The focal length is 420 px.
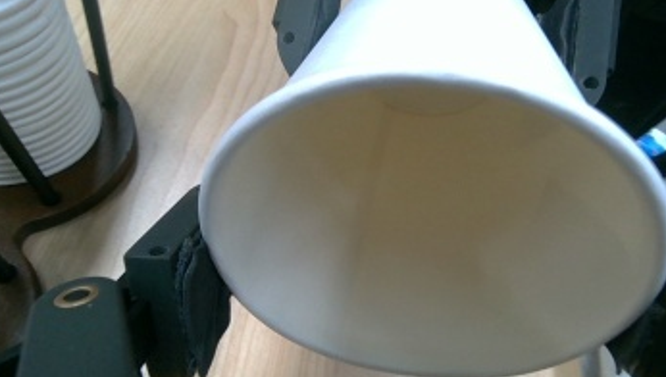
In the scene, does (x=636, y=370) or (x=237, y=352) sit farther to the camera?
(x=237, y=352)

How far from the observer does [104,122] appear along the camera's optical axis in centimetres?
23.0

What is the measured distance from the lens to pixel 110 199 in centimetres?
21.8

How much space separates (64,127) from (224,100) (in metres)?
0.097

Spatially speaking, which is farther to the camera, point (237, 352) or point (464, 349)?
point (237, 352)

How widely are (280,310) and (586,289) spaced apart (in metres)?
0.056

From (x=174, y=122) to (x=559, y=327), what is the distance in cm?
23.5

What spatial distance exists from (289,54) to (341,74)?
0.061 metres

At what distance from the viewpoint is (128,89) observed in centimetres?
26.0

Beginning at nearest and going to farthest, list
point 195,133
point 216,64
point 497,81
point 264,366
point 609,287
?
1. point 497,81
2. point 609,287
3. point 264,366
4. point 195,133
5. point 216,64

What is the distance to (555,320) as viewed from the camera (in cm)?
7.3

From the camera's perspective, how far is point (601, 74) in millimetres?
97

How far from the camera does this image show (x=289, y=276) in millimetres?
85

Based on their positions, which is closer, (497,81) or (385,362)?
(497,81)

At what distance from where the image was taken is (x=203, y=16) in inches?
12.33

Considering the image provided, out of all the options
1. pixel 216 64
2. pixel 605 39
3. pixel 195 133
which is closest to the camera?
pixel 605 39

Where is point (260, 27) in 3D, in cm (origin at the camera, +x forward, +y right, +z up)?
(32.1, -5.4, 12.2)

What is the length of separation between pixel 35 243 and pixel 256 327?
0.357 ft

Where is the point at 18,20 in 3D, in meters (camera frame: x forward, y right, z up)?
(0.151, -0.109, 0.059)

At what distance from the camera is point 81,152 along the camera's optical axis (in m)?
0.213

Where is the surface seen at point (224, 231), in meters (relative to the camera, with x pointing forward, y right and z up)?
(0.072, -0.018, -0.007)

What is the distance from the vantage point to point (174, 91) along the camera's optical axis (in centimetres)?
26.7
